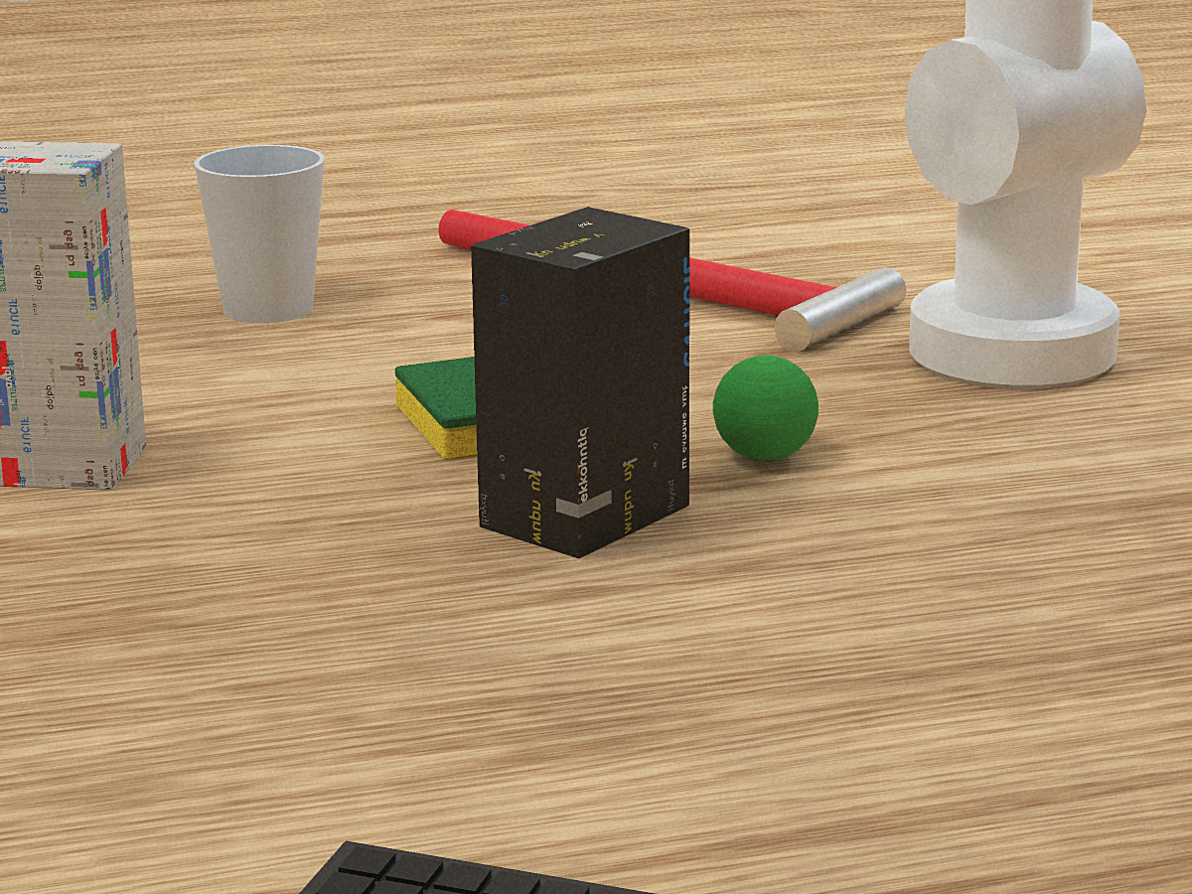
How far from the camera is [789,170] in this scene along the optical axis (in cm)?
192.9

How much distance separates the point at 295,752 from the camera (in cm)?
103.4

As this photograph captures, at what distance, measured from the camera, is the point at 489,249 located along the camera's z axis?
1200 mm

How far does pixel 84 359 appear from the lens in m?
1.29

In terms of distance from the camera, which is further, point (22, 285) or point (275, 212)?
point (275, 212)

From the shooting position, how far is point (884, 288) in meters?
1.57

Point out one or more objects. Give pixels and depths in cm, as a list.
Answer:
- ball (765, 407): 130.9 cm
- box (581, 378): 119.0 cm

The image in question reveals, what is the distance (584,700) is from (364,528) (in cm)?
22.6

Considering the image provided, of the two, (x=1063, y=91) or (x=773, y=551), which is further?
(x=1063, y=91)

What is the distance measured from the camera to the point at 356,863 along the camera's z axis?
91.5 centimetres

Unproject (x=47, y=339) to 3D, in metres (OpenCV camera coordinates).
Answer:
(-0.283, -0.056, 1.286)

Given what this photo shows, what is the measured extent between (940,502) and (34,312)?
477 mm

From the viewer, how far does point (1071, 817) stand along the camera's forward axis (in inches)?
38.42

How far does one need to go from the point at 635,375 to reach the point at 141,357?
1.379ft

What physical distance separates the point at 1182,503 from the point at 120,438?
55.7 cm

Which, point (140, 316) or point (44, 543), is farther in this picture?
point (140, 316)

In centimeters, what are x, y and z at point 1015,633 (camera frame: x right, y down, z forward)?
(19.1, 8.5, 113.5)

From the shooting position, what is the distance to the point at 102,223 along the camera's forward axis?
128.2cm
